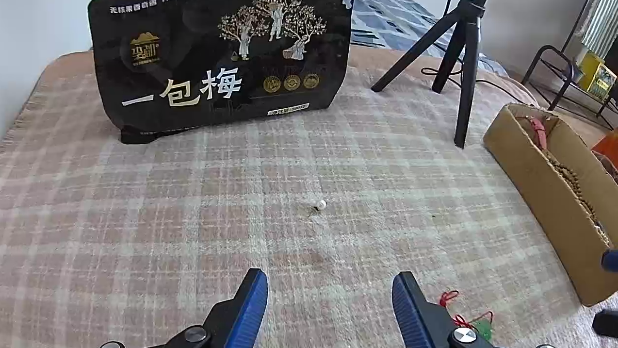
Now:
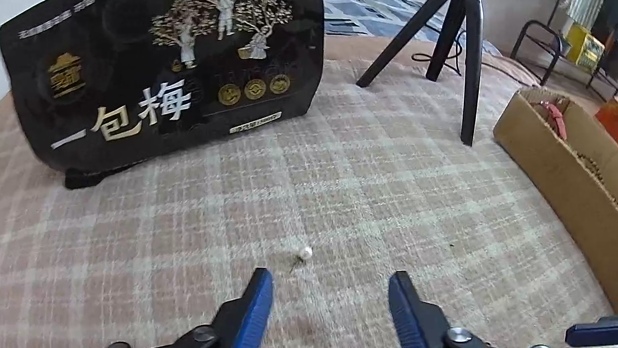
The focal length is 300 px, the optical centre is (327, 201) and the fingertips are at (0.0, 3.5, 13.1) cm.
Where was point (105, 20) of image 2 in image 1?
[184, 12]
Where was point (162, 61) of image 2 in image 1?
[223, 51]
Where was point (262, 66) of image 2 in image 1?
[299, 65]
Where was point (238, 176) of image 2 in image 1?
[273, 147]
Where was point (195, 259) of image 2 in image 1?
[236, 200]
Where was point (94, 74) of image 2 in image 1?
[168, 52]
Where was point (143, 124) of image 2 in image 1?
[202, 97]
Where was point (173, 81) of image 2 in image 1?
[229, 68]
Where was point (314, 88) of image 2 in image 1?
[336, 88]
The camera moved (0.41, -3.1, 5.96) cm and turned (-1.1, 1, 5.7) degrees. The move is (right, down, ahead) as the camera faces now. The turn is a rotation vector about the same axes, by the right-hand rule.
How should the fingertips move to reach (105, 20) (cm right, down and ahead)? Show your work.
Same point in image 1: (184, 12)
Lens distortion: too large to triangulate
Depth by eye: about 11.7 cm
Right of the camera: about -13.3 cm
Down from the camera: about -10.9 cm
Offset = (right, down, depth) - fingertips = (-13.3, -10.9, 11.7) - (0.0, 3.5, 13.1) = (-13.3, -14.4, -1.4) cm
Between the fingers? no
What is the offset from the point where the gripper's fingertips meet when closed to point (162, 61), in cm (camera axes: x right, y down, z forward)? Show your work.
Same point in image 1: (223, 51)
Lens distortion: too large to triangulate
Depth by eye: about 15.9 cm
Right of the camera: about -10.8 cm
Down from the camera: about -9.1 cm
Offset = (right, down, depth) - fingertips = (-10.8, -9.1, 15.9) - (0.0, 3.5, 13.1) = (-10.8, -12.6, 2.8) cm
Between the fingers? no
